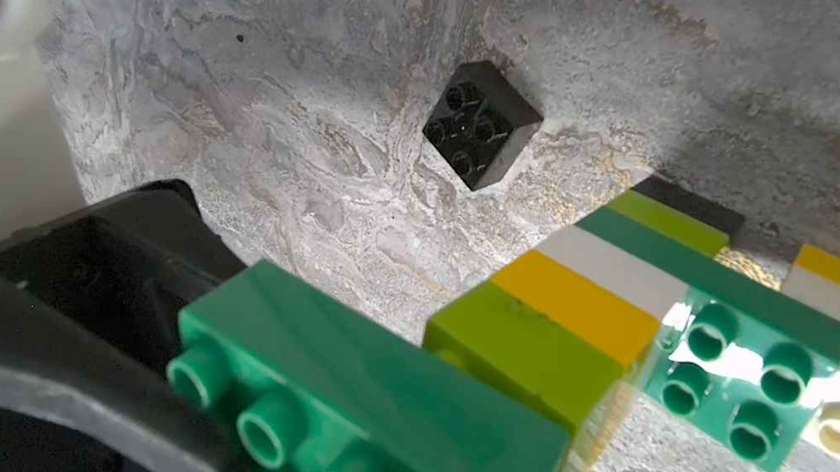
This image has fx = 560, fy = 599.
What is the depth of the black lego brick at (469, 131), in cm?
20.2
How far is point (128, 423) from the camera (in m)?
0.097
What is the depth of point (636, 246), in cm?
13.9
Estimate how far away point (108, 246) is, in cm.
14.7
